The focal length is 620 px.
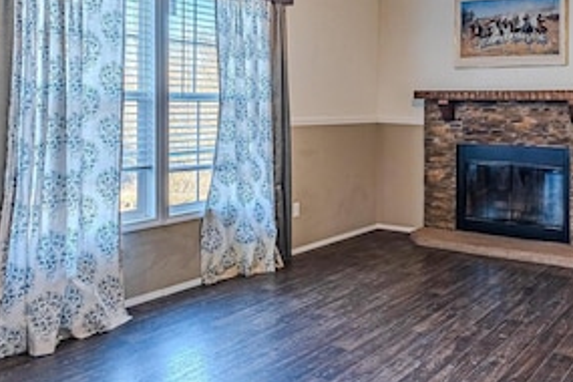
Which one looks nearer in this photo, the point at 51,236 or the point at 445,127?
the point at 51,236

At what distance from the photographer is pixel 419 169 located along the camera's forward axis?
608cm

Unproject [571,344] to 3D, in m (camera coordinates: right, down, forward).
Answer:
(1.56, 0.84, 3.29)

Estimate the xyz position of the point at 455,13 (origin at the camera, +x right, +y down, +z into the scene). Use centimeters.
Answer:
(161, -170, 558)

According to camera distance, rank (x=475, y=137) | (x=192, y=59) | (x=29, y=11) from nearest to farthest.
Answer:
1. (x=29, y=11)
2. (x=192, y=59)
3. (x=475, y=137)

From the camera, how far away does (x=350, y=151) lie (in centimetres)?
602

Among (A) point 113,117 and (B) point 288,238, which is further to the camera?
(B) point 288,238

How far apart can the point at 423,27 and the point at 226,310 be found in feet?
11.0

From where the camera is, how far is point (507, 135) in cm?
535

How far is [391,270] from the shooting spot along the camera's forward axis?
4883mm

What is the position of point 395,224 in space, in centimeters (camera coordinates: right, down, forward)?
(113, 33, 634)

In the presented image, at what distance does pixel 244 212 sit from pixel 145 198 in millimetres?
748

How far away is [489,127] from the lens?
17.9 feet

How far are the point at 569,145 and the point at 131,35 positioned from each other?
3560 millimetres

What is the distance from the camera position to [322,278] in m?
4.74

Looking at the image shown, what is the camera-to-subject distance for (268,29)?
190 inches

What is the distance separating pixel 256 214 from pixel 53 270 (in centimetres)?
156

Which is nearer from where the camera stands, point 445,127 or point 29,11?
point 29,11

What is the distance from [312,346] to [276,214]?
1.72 meters

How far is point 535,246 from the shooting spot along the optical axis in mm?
5060

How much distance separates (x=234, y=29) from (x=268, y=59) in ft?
1.31

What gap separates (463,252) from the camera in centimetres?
532

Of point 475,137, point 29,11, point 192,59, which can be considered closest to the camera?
point 29,11
